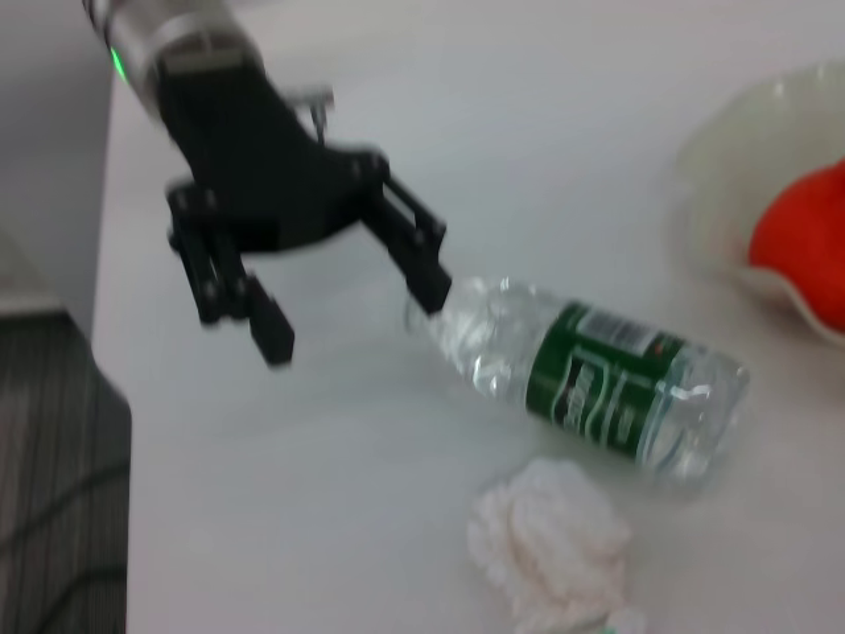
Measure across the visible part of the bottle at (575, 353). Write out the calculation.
Real span ≈ 5.3 cm
Edge pixels: (546, 417), (596, 309)
Span in the image = √((596 - 546)² + (417 - 309)²) = 119 px
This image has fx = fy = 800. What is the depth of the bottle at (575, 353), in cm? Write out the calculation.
Depth = focal length × real span / span in the image = 800 × 5.3 / 119 = 35.6 cm
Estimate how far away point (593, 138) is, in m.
0.534
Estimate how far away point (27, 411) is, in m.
1.414
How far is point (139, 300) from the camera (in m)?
0.480
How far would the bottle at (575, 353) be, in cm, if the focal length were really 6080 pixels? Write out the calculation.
Depth = focal length × real span / span in the image = 6080 × 5.3 / 119 = 270.8 cm
